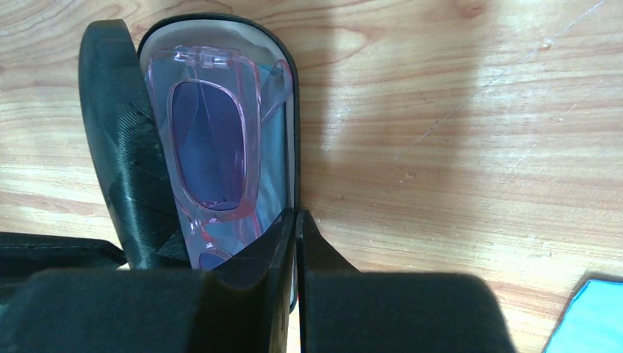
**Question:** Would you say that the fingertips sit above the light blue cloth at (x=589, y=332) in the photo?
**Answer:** Yes

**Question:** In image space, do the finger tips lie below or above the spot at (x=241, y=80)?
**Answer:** Below

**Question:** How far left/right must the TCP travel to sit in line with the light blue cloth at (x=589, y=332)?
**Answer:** Right: 4.8in

